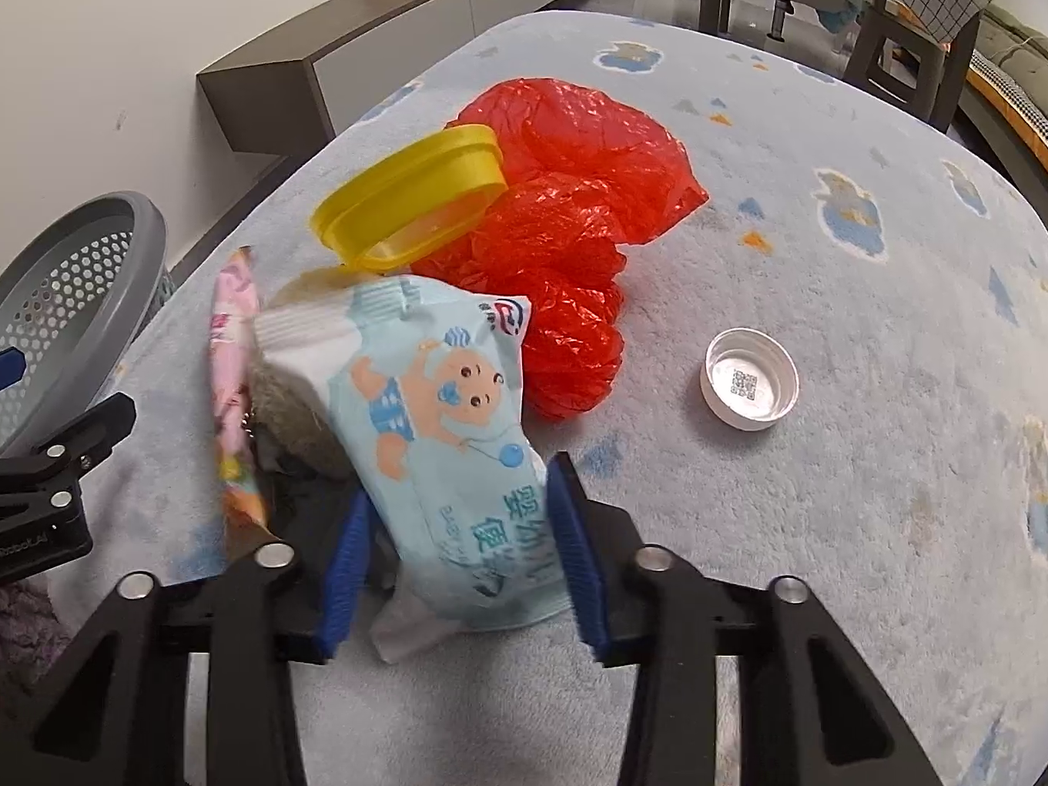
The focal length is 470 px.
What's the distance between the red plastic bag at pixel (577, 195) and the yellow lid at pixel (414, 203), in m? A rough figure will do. About 0.05 m
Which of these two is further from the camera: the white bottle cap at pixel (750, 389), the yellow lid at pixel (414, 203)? The white bottle cap
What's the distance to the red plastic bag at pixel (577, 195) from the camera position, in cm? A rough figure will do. About 14 cm
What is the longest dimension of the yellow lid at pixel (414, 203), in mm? About 62 mm
